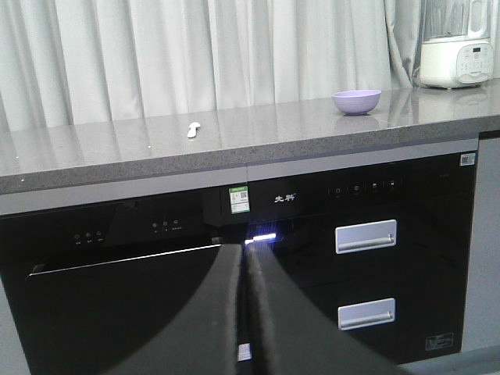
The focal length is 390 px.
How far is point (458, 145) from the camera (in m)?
0.96
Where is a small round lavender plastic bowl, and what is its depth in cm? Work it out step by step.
Position in the image: (355, 101)
Edges: (334, 102), (377, 102)
Size in pixels = 377 - 334 = 43 px
Real size: about 11.4 cm
Depth = focal length * real size / size in pixels = 390 * 11.4 / 43 = 103.4 cm
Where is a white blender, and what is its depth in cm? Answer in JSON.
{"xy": [457, 55], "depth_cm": 132.4}
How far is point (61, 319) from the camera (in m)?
0.94
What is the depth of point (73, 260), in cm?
89.0
